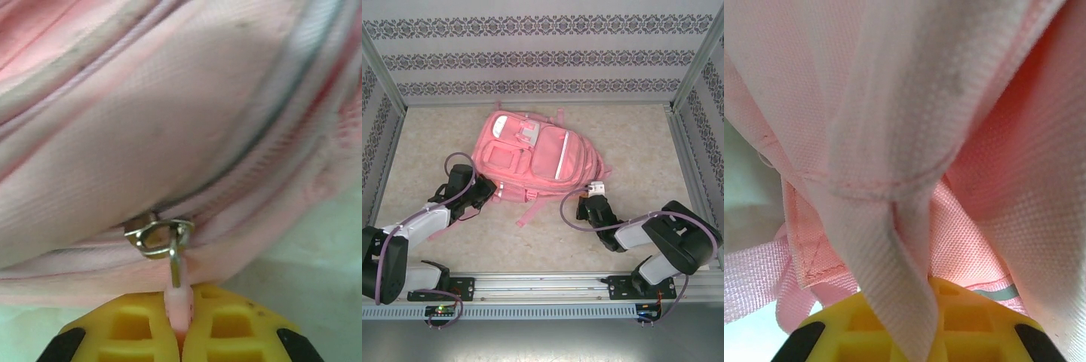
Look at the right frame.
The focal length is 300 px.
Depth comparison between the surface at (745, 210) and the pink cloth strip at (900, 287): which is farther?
the surface at (745, 210)
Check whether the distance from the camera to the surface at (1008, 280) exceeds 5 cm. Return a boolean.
true
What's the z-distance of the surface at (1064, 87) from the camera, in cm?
5.0 cm
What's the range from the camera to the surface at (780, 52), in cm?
9.2 cm
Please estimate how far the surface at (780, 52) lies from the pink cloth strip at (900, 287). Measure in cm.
7.8 cm
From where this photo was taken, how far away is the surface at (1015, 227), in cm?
6.8 cm
